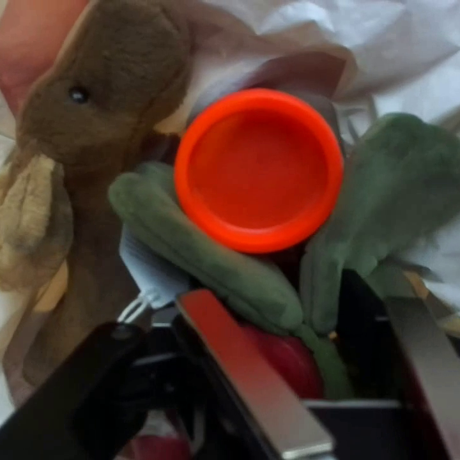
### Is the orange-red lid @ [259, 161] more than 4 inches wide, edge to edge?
no

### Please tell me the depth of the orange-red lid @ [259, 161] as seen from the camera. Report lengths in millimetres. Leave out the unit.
138

